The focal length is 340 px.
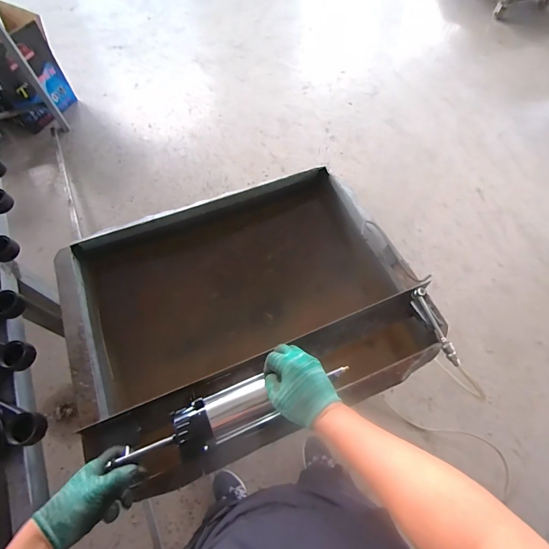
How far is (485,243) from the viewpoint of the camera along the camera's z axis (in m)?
1.781

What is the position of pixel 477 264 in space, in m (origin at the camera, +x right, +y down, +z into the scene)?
(1.030, -0.050, 1.696)

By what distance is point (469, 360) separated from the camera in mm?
1538

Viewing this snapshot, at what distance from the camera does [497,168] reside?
1.986 m

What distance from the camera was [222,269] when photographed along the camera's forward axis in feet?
3.113

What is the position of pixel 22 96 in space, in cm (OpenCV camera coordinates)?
(-145.1, -102.4, 192.8)

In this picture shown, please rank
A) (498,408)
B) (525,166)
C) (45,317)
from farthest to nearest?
(525,166), (498,408), (45,317)

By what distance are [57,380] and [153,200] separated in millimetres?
1010

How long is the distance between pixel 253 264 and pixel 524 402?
133.0 centimetres

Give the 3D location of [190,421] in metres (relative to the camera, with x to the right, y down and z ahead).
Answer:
(-0.143, 0.250, 0.571)

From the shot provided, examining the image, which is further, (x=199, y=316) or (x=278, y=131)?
(x=278, y=131)

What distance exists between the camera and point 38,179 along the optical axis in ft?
6.891

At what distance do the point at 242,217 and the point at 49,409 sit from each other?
47.86 inches

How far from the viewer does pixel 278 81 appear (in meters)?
2.346

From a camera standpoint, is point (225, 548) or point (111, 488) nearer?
point (225, 548)

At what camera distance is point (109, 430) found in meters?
0.631

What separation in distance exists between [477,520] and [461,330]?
1447mm

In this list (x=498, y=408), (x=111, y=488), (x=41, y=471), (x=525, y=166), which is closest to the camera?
(x=111, y=488)

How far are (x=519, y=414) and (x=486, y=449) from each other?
0.753 ft

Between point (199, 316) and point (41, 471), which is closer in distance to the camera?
point (41, 471)

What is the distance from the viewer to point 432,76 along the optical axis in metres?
2.331

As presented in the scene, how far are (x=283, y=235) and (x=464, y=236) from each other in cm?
129.4

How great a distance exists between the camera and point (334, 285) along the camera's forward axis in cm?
95.2
